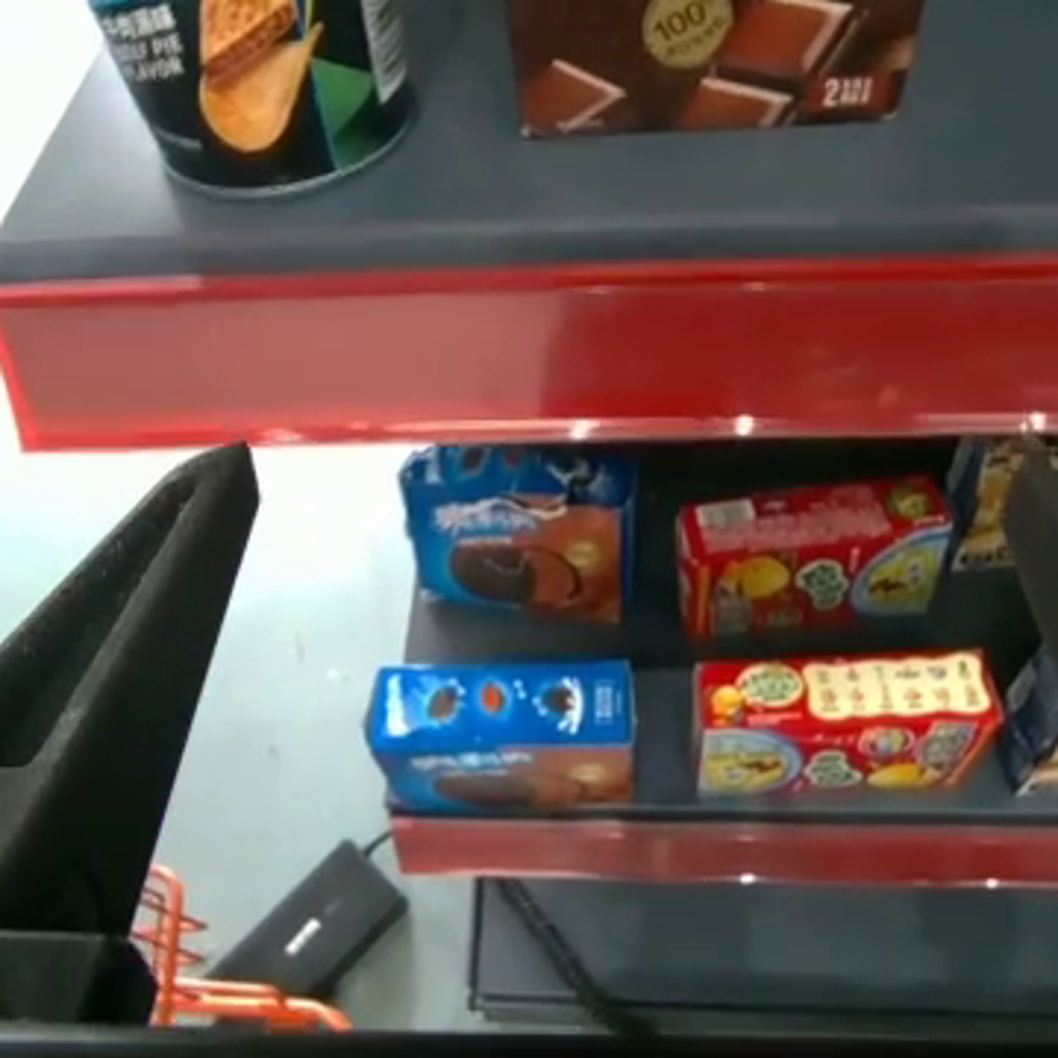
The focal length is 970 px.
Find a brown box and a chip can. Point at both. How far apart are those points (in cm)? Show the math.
Brown box: at (627, 63), depth ≈ 21.1 cm
Chip can: at (268, 77), depth ≈ 20.3 cm
Offset across the image ≈ 7.7 cm
Depth offset = 21.1 - 20.3 = 0.8 cm
Straight-line distance = sqrt(offset across the image^2 + depth offset^2) = sqrt(7.7^2 + 0.8^2) = 7.7 cm
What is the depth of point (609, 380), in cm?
21.9
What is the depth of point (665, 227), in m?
0.207
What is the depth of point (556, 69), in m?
0.213
